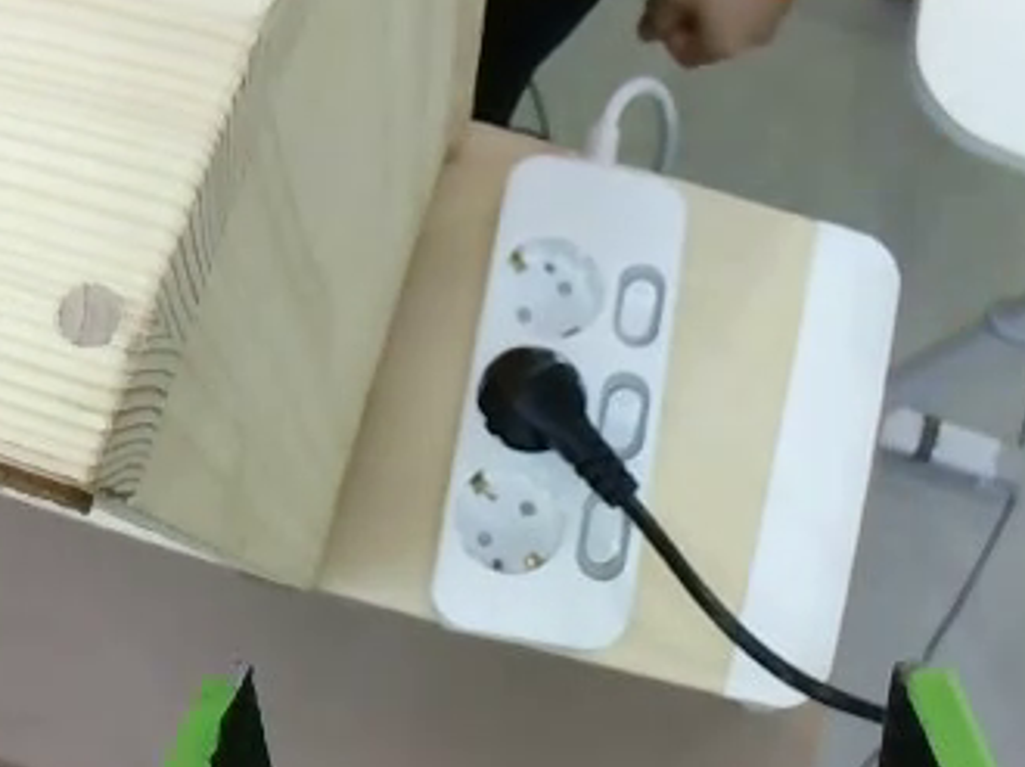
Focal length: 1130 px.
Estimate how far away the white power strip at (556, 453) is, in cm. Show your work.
Actual size ≈ 17.8 cm
Endpoints: (525, 640), (604, 165)
Apparent size = sqrt((604 - 525)^2 + (640 - 165)^2) = 482 px
Distance from the camera = focal length * actual size / apparent size = 1130 * 17.8 / 482 = 41.7 cm
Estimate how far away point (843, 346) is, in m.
0.448
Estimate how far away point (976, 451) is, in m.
1.423
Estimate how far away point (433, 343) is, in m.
0.423
